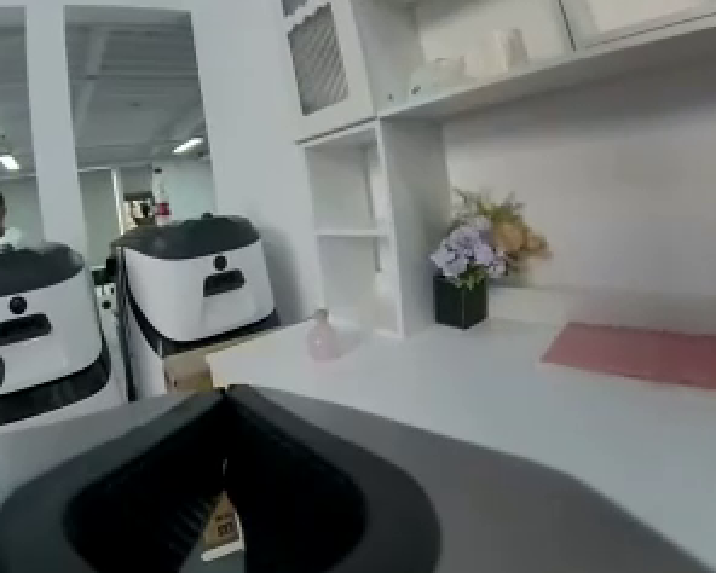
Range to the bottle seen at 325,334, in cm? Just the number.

82.1

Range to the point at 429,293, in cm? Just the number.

95.9

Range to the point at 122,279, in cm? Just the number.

127.6

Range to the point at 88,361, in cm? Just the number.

97.8

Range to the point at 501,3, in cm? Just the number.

71.9

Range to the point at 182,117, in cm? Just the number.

345.6

